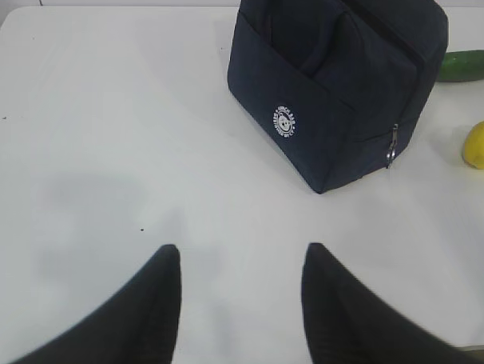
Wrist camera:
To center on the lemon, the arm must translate right.
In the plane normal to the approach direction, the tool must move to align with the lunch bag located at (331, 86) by 84 mm right and 16 mm up.
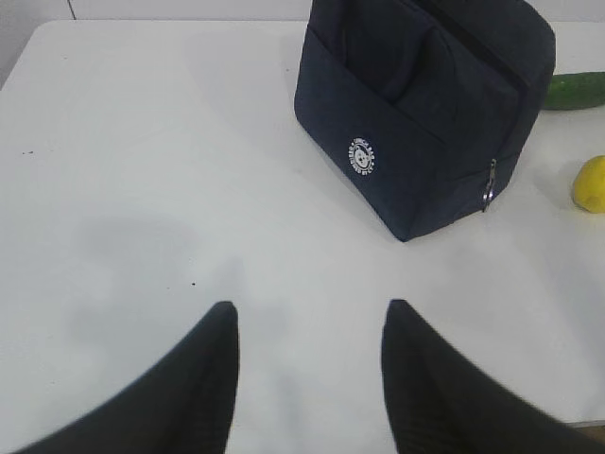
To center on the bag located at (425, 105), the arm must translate right.
